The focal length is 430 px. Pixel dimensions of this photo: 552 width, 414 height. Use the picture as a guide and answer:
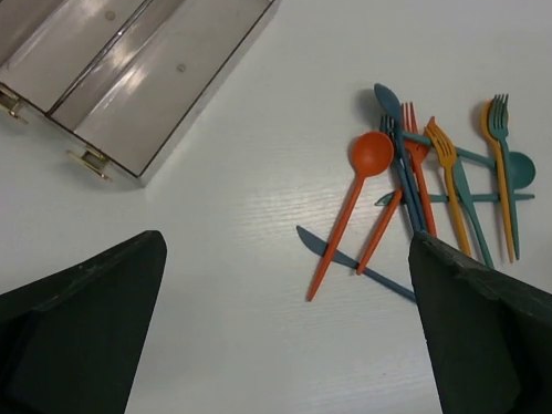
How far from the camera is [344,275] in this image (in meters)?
0.411

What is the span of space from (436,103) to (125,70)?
1.022 ft

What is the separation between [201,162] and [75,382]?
31.1 centimetres

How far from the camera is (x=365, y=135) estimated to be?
0.416 metres

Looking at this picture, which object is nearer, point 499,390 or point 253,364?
point 499,390

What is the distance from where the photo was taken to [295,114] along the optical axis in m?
0.417

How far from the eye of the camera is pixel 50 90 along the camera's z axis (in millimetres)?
378

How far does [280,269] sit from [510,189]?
0.258m

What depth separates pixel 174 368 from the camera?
376mm

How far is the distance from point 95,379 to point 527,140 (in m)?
0.499

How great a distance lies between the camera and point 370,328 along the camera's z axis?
1.348 feet

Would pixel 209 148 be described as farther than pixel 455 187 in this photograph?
No

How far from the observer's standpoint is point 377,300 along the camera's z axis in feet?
1.361

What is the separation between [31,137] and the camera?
37.3 centimetres

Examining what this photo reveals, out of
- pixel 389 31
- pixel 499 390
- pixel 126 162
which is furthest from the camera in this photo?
pixel 389 31

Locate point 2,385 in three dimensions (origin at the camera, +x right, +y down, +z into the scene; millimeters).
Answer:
(-45, 29, 74)

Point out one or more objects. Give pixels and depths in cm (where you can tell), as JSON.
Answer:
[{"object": "orange spoon", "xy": [368, 155], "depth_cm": 41.9}, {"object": "dark blue knife", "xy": [312, 239], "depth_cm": 40.7}, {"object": "clear three-compartment tray", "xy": [214, 63]}]

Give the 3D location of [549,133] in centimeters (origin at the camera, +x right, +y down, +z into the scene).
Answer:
(31.3, -8.4, 47.1)
